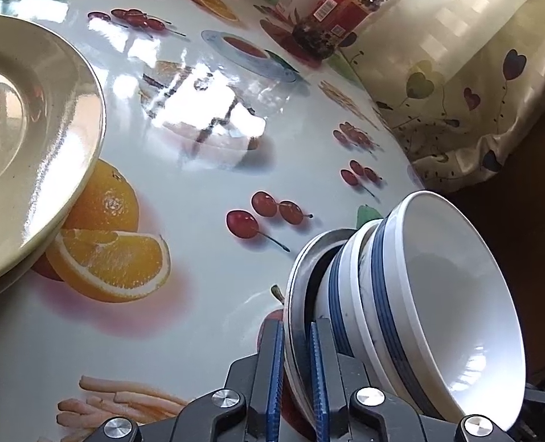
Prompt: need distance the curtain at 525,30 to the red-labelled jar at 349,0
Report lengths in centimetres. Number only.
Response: 39.7

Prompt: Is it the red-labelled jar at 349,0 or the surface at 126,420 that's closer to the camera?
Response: surface at 126,420

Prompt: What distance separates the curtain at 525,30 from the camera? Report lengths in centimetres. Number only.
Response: 46.1

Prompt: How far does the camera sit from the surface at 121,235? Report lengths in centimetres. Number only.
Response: 14.4

